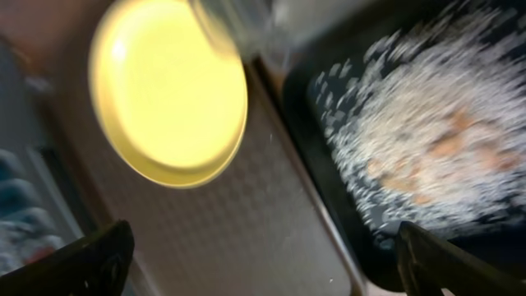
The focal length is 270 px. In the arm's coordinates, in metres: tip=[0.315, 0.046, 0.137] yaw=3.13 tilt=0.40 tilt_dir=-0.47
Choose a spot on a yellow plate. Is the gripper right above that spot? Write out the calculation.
Yellow plate: pixel (168, 85)
Spot straight below the gripper: (322, 146)
Error right in the picture ≈ -0.159 m
Error up in the picture ≈ 0.048 m
Picture right, in the arm's axes = (cos(yaw), sin(yaw)) = (cos(3.13), sin(3.13)) = (-1.000, 0.012)
Picture up, in the arm's axes = (-sin(yaw), cos(yaw)) = (-0.012, -1.000)
Move = error right × picture right + error up × picture up = -0.159 × (-1.000, 0.012) + 0.048 × (-0.012, -1.000) = (0.158, -0.050) m
New position = tip + move = (0.315, 0.046) + (0.158, -0.050) = (0.473, -0.004) m
Length of the move = √(0.158² + (-0.050)²) = 0.166 m
Lined up (within 0.02 m)? 0.166 ≥ 0.02, so no
